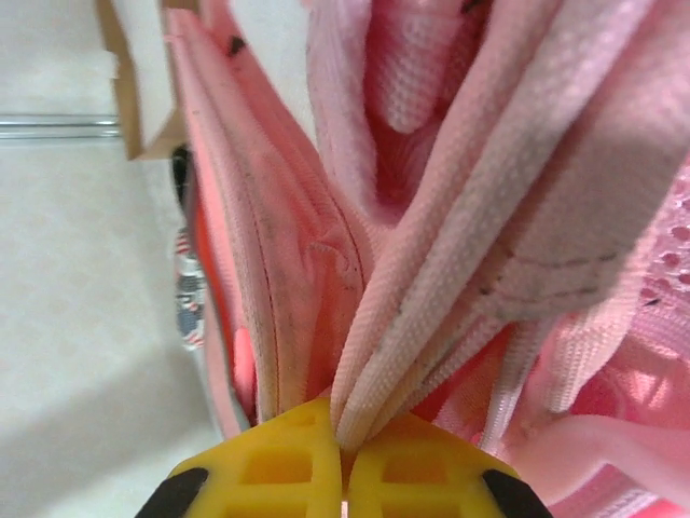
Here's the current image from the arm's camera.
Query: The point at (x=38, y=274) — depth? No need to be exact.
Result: 24 inches
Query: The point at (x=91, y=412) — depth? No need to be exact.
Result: 24 inches
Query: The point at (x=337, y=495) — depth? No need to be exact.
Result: 2 inches
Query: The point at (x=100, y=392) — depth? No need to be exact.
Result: 24 inches
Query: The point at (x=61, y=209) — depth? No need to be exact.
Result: 26 inches
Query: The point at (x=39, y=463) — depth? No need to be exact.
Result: 22 inches
